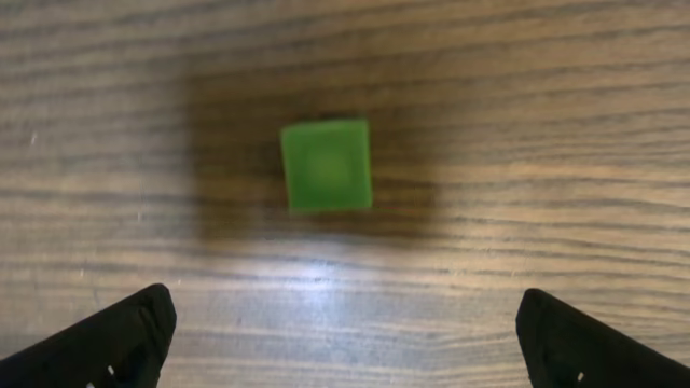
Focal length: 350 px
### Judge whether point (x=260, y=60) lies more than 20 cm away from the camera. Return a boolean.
false

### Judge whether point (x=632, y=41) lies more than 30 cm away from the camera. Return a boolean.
false

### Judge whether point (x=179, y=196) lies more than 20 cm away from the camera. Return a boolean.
false

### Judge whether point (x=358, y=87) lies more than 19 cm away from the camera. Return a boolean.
false

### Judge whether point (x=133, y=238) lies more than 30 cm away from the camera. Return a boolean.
false

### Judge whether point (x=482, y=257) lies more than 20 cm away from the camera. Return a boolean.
false

